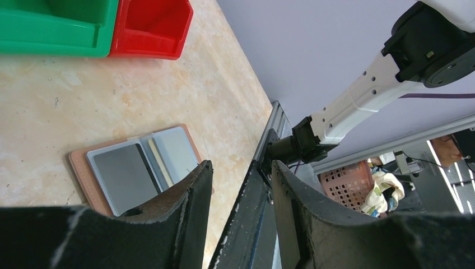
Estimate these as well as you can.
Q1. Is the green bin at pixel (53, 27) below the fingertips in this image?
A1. No

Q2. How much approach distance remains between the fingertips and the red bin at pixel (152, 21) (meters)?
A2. Approx. 0.245 m

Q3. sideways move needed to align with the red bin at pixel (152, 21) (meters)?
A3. Left by 0.121 m

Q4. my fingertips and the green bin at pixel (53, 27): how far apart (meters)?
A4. Approx. 0.175 m

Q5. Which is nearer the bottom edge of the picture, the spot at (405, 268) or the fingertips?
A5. The spot at (405, 268)

